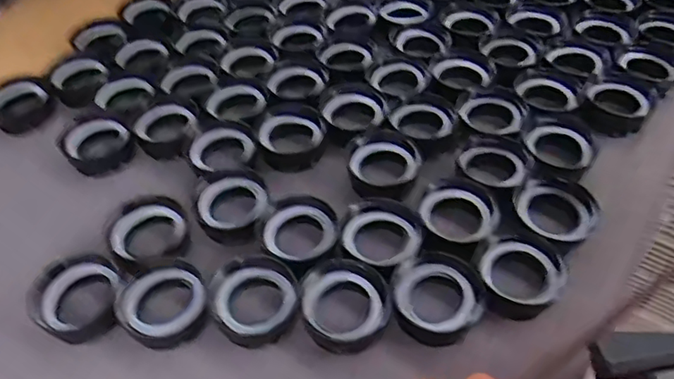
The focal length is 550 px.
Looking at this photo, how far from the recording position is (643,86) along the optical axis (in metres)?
0.56

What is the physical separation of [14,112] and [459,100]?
0.48 m

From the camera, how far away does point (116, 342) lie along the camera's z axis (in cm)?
43.7

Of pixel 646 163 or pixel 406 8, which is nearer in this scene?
pixel 646 163

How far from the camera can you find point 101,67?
637mm

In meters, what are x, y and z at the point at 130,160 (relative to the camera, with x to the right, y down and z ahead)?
(-0.213, -0.030, 0.567)

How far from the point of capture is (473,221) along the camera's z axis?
0.50 m

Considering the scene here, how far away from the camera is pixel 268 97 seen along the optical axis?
594mm

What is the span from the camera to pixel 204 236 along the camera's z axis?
1.623 ft

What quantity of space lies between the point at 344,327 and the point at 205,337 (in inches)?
4.32

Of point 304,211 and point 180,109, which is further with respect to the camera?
point 180,109

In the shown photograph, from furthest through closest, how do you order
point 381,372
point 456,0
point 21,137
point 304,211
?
point 456,0 > point 21,137 > point 304,211 > point 381,372

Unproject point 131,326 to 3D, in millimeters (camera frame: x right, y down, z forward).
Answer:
(-154, 103, 412)

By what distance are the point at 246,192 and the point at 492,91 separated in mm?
268

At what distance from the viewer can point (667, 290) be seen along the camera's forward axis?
1.07 m

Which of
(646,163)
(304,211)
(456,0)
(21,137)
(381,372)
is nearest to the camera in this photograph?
(381,372)

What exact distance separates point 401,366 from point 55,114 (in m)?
0.48

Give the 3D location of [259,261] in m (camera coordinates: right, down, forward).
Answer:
(-0.064, 0.059, 0.451)

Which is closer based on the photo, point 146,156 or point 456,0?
point 146,156

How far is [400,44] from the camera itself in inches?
25.23

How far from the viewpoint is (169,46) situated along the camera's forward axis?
647 millimetres

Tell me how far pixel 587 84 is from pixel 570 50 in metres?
0.06

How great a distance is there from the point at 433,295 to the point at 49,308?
0.30m
